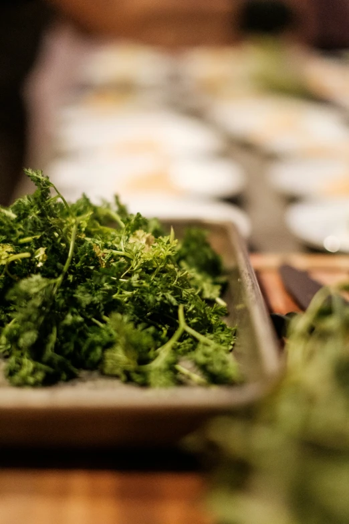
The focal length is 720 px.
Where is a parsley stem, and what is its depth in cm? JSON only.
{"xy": [69, 255], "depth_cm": 50.7}
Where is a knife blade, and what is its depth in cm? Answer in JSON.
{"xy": [299, 285], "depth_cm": 64.9}
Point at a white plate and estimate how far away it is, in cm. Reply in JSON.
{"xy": [150, 175], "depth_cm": 94.1}
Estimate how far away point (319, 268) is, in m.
0.73
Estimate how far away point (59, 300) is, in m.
0.49
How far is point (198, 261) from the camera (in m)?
0.62
